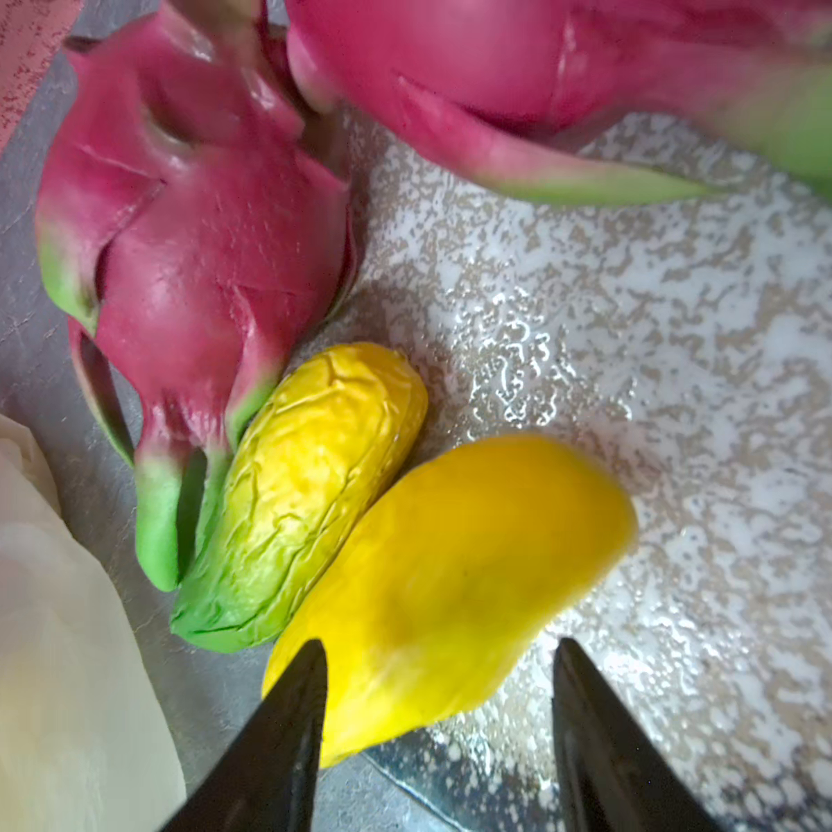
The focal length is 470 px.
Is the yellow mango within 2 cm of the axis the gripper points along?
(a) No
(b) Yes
b

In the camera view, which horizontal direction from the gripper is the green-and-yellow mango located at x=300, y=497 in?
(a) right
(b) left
b

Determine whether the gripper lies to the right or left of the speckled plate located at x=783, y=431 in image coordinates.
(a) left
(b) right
a

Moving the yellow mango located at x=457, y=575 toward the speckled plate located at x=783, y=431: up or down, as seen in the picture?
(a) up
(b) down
a

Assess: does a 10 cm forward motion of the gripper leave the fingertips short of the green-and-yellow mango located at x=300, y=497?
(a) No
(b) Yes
a

